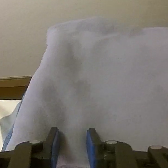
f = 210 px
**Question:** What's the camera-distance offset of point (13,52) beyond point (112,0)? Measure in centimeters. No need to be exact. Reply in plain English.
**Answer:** That's about 25 cm.

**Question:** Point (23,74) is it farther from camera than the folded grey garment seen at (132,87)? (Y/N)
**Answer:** Y

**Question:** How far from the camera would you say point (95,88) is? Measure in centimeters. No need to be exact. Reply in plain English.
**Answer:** I'd say 16 cm.

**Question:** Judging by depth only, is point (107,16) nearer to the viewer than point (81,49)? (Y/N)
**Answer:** N

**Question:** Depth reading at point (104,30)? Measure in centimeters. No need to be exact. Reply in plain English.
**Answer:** I'd estimate 22 cm.

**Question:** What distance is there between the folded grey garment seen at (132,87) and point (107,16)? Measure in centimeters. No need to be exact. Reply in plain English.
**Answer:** Roughly 100 cm.

